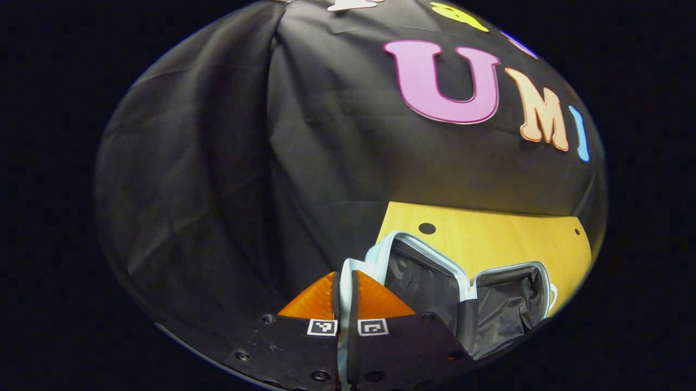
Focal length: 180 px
**Depth estimate for the spot at (x=400, y=215), please. A rough figure will do.**
56 centimeters

**does the spot at (x=393, y=195) exceed 100 centimeters in distance from the camera**
Nope

**How big is the depth gap between the spot at (x=219, y=111) and the suitcase at (x=468, y=293)? A rough figure will do.**
8 centimeters

**Quick one: the spot at (x=214, y=263) or the spot at (x=452, y=152), which is farther out from the camera?**
The spot at (x=452, y=152)

**distance the suitcase at (x=468, y=293) and the spot at (x=393, y=195)
A rough figure will do.**
44 centimeters

**Estimate depth: the spot at (x=263, y=168). A rough figure will do.**
49 centimeters

**Depth to the spot at (x=471, y=240), please. A rough figure will do.**
41 centimeters

